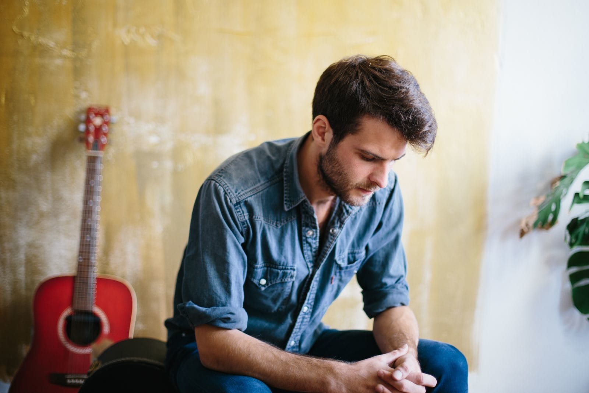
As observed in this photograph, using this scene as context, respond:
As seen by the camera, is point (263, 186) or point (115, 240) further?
point (115, 240)

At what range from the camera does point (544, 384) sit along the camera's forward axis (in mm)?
2158

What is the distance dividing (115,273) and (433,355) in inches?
52.1

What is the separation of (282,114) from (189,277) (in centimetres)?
101

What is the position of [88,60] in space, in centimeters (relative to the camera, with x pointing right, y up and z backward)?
(-82, 54, -184)

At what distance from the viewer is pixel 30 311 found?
1933 mm

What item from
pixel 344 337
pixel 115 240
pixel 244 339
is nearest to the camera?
pixel 244 339

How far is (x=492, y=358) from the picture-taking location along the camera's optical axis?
2.14m

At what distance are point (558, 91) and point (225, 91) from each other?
1448 millimetres

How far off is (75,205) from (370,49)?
4.54 feet

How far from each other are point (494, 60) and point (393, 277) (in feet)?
3.80

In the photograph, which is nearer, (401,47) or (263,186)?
(263,186)

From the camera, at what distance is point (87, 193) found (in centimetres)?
176

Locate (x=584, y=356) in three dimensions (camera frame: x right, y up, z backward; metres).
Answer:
(1.35, -0.75, -2.16)

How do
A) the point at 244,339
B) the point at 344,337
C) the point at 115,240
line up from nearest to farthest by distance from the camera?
the point at 244,339, the point at 344,337, the point at 115,240

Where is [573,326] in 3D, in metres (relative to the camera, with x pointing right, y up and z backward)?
(1.30, -0.60, -2.15)

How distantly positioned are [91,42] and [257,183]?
1.09 meters

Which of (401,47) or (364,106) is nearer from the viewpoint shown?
(364,106)

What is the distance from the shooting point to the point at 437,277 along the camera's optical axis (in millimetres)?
2105

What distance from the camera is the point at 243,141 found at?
1.94 meters

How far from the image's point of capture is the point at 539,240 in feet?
6.91

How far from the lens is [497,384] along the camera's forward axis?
84.4 inches

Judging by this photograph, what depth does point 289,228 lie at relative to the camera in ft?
4.15
